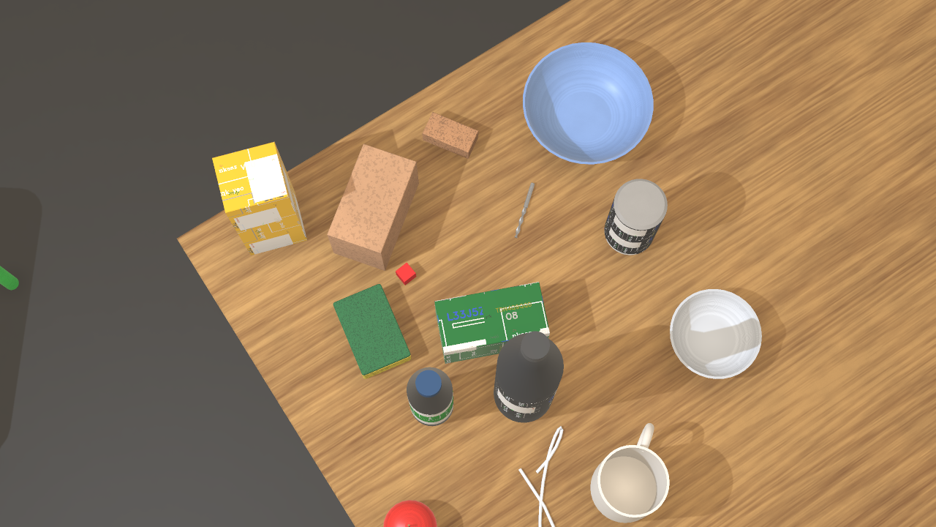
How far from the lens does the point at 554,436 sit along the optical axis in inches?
63.68

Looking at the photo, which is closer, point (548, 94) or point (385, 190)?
point (385, 190)

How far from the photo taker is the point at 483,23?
9.108 ft

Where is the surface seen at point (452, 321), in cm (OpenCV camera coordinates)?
(-1.9, 7.2, 158.6)

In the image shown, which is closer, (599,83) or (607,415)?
(607,415)

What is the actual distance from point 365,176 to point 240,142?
3.761ft

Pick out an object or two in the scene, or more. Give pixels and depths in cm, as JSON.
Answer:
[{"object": "sponge", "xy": [372, 331], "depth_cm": 162.5}]

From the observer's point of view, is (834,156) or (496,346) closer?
(496,346)

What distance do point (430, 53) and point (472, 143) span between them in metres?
1.10

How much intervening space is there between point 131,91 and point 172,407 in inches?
27.06

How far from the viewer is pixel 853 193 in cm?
170.7

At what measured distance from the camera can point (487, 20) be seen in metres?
2.78

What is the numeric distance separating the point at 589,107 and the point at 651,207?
0.733 ft

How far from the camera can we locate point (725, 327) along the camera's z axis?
5.429 feet

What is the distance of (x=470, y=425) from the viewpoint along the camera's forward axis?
5.331ft

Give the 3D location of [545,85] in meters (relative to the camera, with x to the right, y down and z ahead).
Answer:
(0.105, -0.239, 1.725)

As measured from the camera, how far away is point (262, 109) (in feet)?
8.93

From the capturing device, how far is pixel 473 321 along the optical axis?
158.6cm
